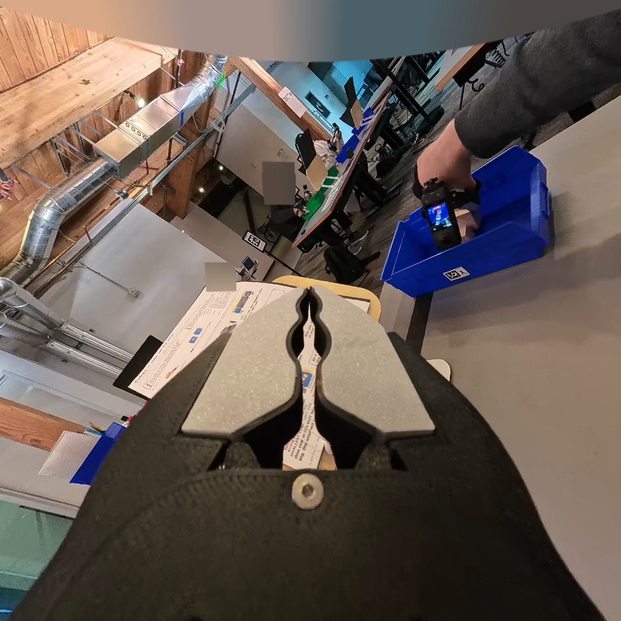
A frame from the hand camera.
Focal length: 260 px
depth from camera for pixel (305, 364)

About 42.6 cm

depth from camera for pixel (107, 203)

About 399.7 cm

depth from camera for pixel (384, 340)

About 9.1 cm

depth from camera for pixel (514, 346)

About 39.5 cm

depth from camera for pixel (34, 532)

About 331.3 cm

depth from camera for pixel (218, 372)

About 7.9 cm

